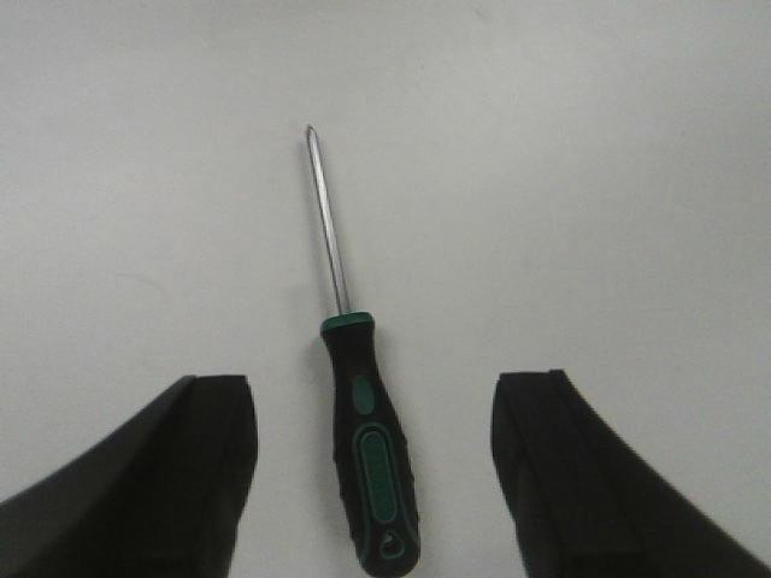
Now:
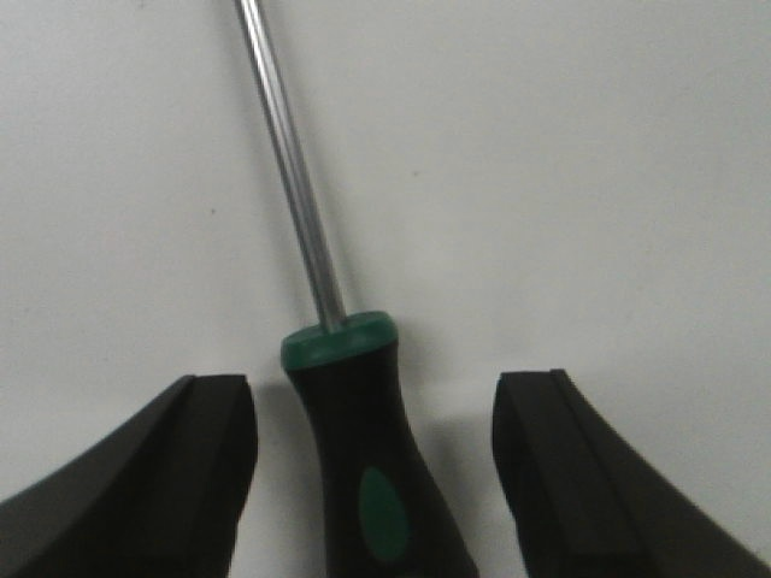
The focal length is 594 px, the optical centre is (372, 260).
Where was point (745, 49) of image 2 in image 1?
[544, 216]
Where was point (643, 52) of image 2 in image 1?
[497, 214]
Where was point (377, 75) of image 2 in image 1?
[374, 215]
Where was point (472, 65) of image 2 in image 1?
[418, 214]
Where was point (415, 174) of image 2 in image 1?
[390, 260]
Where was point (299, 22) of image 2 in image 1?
[340, 190]
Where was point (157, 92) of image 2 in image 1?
[271, 216]
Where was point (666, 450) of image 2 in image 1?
hidden
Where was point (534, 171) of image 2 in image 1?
[447, 263]
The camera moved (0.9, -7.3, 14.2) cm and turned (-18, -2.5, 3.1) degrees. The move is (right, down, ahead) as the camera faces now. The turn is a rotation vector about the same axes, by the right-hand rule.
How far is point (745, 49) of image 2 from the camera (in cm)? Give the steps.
Same point in image 1: (544, 216)
Lens distortion: small
Without the rotation = (544, 216) rotated by (18, 2.5, -3.1) degrees = (580, 4)
Parallax in x = 580 - 745 = -165 px
Pixels from centre = 580 - 372 = 208 px
Depth = (focal length * move right - pixels from centre * move ahead) / parallax = (594 * 0.9 - 208 * 14.2) / (-165) = (534.6 - 2953.6) / (-165) = -2419 / (-165) = 14.7 cm
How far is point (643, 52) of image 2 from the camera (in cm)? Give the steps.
Same point in image 1: (497, 214)
Lens distortion: small
Without the rotation = (497, 214) rotated by (18, 2.5, -3.1) degrees = (528, 5)
Parallax in x = 528 - 643 = -115 px
Pixels from centre = 528 - 372 = 156 px
Depth = (focal length * move right - pixels from centre * move ahead) / parallax = (594 * 0.9 - 156 * 14.2) / (-115) = (534.6 - 2215.2) / (-115) = -1680.6 / (-115) = 14.6 cm
